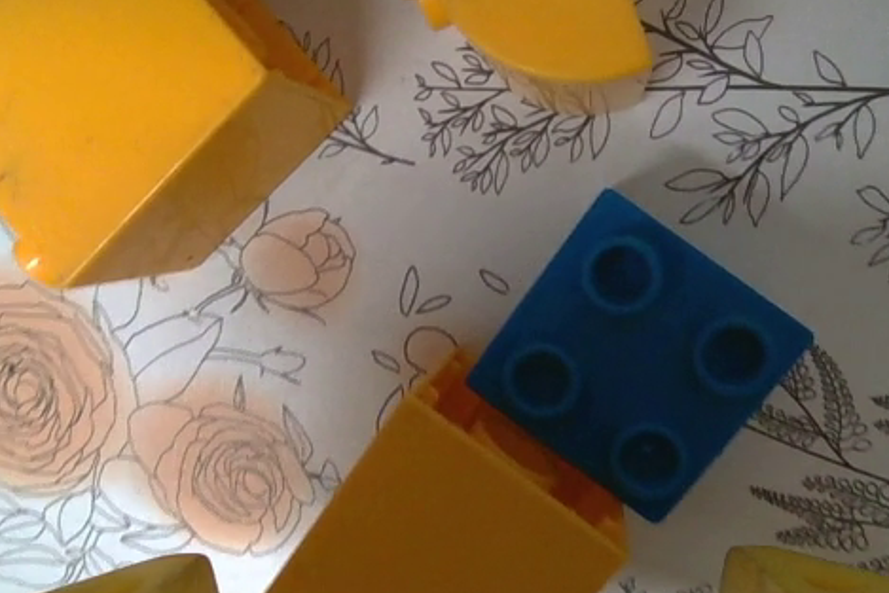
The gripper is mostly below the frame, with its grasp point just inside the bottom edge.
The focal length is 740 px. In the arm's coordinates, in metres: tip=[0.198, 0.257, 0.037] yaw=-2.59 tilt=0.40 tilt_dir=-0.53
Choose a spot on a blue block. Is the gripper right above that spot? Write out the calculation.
Blue block: pixel (637, 355)
Going straight down, the gripper lands at: (470, 584)
Error right in the picture: about 0.021 m
Error up in the picture: about 0.028 m
Picture right, in the arm's axes = (cos(yaw), sin(yaw)) = (cos(-2.59), sin(-2.59)) = (-0.852, -0.524)
Picture up, in the arm's axes = (-sin(yaw), cos(yaw)) = (0.524, -0.852)
Move = error right * picture right + error up * picture up = 0.021 * (-0.852, -0.524) + 0.028 * (0.524, -0.852) = (-0.003, -0.035) m
Goal = tip + move = (0.198, 0.257) + (-0.003, -0.035) = (0.195, 0.222) m
Length of the move = sqrt((-0.003)^2 + (-0.035)^2) = 0.035 m
Lined up (within 0.02 m)? 0.035 >= 0.02, so no
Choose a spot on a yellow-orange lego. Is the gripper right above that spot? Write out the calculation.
Yellow-orange lego: pixel (124, 103)
Going straight down, the gripper lands at: (470, 584)
Error right in the picture: about -0.038 m
Error up in the picture: about 0.060 m
Picture right, in the arm's axes = (cos(yaw), sin(yaw)) = (cos(-2.59), sin(-2.59)) = (-0.852, -0.524)
Picture up, in the arm's axes = (-sin(yaw), cos(yaw)) = (0.524, -0.852)
Move = error right * picture right + error up * picture up = -0.038 * (-0.852, -0.524) + 0.060 * (0.524, -0.852) = (0.064, -0.031) m
Goal = tip + move = (0.198, 0.257) + (0.064, -0.031) = (0.262, 0.226) m
Length of the move = sqrt(0.064^2 + (-0.031)^2) = 0.071 m
Lined up (within 0.02 m)? 0.071 >= 0.02, so no
